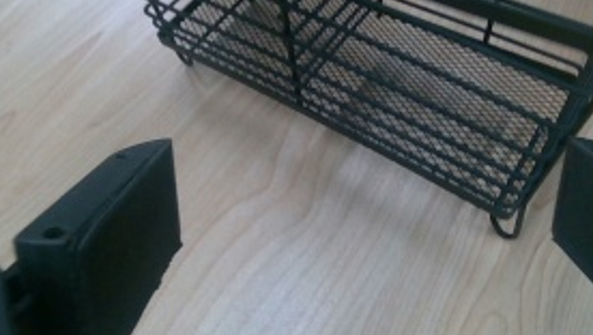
<question>The spot at pixel (355, 280): more than 16 centimetres from the lens or not? Reply YES or NO.</question>
<answer>YES</answer>
<question>Give me the direct distance from the spot at pixel (312, 263) to the spot at pixel (241, 211).</question>
<answer>Approximately 4.4 centimetres</answer>
<question>Quick one: depth of the spot at pixel (241, 211)?</question>
<answer>Approximately 23.2 centimetres</answer>
<question>For this image, is the spot at pixel (37, 63) less than 70 centimetres away from the camera? Reply YES or NO.</question>
<answer>YES</answer>
<question>How far back from the lens is the spot at pixel (439, 248)?</question>
<answer>Approximately 21.1 centimetres</answer>
<question>How far does the spot at pixel (456, 235) lie from the point of view of this shot?</question>
<answer>Approximately 21.3 centimetres</answer>
<question>What's the camera's distance to the spot at pixel (364, 293)?</question>
<answer>Approximately 20.7 centimetres</answer>
<question>The spot at pixel (312, 263) — depth?</question>
<answer>Approximately 21.5 centimetres</answer>
